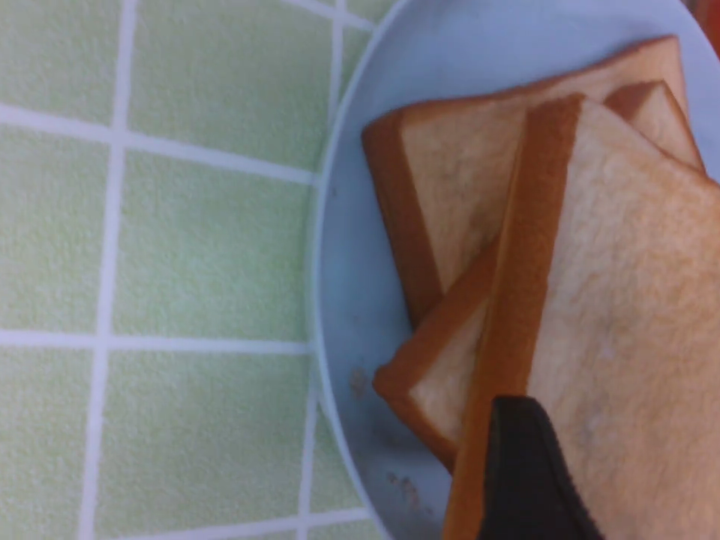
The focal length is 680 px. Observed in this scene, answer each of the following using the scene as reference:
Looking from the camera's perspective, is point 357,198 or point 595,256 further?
point 357,198

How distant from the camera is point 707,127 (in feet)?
0.761

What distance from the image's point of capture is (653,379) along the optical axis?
6.09 inches

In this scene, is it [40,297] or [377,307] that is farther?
[377,307]

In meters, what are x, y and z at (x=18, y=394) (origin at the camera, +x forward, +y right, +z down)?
(0.128, -0.064, 0.023)

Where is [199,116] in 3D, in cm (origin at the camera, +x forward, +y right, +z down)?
(15.0, -3.5, -3.4)

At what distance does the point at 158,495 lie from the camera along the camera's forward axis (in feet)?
0.465

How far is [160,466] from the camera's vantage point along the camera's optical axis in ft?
0.466

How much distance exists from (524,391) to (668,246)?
0.180 feet

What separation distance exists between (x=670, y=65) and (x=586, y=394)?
12.6cm

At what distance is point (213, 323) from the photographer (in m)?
0.150

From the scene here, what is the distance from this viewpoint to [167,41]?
5.79 inches

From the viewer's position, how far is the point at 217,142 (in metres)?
0.152

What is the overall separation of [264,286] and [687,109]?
0.523 feet

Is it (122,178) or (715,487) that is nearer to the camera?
(122,178)

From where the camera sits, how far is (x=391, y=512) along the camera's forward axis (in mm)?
156

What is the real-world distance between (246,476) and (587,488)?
75 millimetres

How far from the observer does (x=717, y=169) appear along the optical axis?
237mm

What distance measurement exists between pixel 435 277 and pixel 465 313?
0.048 ft

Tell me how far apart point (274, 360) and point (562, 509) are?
9.2cm

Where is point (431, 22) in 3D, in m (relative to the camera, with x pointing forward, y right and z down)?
(0.169, 0.018, -0.062)
